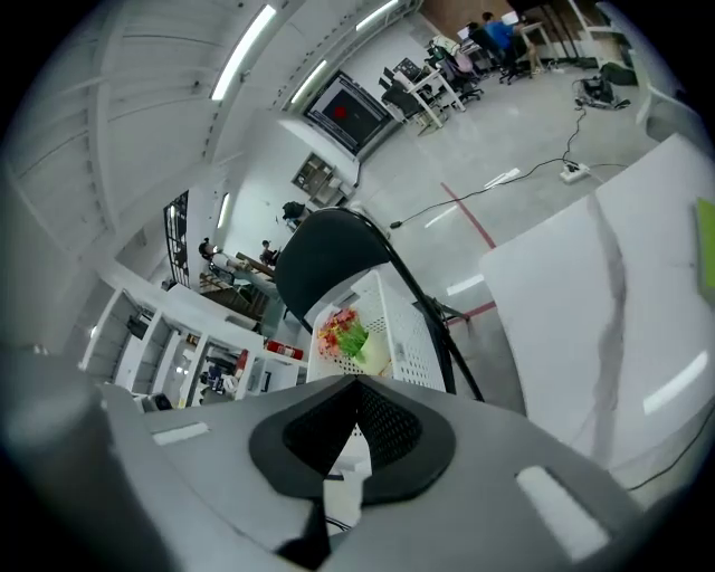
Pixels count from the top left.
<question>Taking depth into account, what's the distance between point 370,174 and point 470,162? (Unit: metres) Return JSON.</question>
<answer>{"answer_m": 2.60}</answer>
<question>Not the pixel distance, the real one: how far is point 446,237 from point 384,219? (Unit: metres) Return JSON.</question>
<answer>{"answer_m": 0.93}</answer>
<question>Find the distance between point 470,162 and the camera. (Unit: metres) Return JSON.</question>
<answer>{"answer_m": 1.11}</answer>
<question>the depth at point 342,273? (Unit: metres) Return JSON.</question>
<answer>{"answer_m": 0.44}</answer>
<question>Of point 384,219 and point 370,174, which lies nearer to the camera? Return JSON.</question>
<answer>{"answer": "point 384,219"}</answer>
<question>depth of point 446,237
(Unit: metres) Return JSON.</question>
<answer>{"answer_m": 1.03}</answer>
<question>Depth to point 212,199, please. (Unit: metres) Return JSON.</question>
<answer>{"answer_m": 3.12}</answer>
